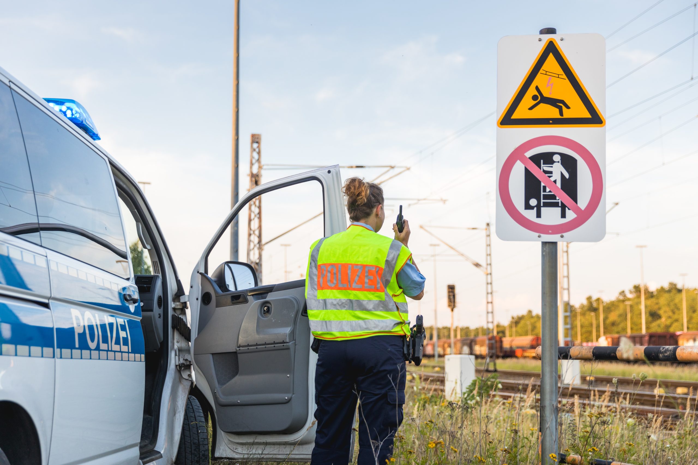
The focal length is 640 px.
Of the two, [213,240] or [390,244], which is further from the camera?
[213,240]

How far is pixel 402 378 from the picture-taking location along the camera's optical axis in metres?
3.45

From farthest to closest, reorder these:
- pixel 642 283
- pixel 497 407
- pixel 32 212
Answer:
pixel 642 283 > pixel 497 407 > pixel 32 212

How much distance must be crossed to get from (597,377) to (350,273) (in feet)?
53.3

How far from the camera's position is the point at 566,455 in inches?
139

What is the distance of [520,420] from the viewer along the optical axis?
18.3 feet

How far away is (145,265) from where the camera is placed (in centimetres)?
434

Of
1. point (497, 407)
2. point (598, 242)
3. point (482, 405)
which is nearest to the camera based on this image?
point (598, 242)

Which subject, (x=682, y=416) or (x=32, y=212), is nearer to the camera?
(x=32, y=212)

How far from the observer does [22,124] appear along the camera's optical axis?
2412 mm

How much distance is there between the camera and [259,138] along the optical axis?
18297 mm

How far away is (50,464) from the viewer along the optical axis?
226 centimetres

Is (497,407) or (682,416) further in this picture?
(497,407)

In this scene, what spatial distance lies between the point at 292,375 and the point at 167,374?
78 centimetres

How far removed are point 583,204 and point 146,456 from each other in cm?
259

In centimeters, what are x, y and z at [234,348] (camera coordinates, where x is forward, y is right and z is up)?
(392, -70, -71)

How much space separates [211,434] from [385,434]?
2.62 metres

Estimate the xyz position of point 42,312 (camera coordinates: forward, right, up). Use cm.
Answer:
(224, -107, -28)

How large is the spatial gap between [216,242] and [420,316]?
5.14 feet

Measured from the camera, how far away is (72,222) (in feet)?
8.96

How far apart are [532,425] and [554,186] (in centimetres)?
389

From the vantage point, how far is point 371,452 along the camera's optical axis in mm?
3428

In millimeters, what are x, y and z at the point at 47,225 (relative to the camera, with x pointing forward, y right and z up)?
(2443, -1147, 26)
